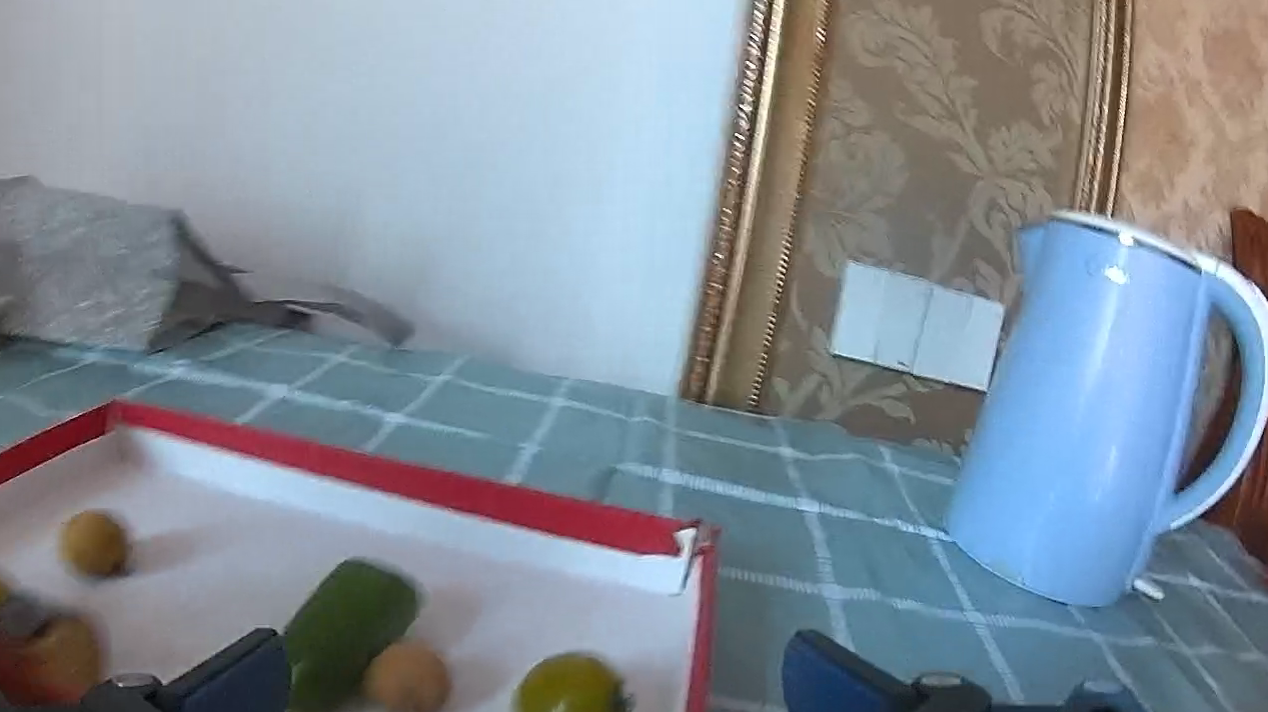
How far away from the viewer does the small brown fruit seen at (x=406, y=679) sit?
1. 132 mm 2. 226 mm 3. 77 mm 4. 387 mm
2
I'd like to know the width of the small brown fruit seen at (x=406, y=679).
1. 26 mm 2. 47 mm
1
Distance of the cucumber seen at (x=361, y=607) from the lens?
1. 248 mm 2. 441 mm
1
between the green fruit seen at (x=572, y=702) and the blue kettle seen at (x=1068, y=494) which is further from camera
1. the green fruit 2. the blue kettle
2
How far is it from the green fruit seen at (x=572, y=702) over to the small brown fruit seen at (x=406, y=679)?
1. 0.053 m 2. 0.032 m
1
